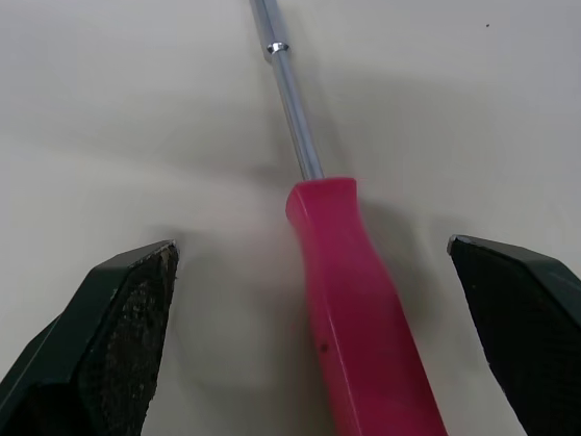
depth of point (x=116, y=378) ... 64mm.
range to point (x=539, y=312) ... 68mm.
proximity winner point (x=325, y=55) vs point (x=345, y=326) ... Point (x=345, y=326).
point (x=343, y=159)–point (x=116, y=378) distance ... 80mm.
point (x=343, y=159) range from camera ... 118mm.
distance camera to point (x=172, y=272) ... 90mm.
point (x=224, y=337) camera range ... 97mm.
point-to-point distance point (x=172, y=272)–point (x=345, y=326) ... 39mm.
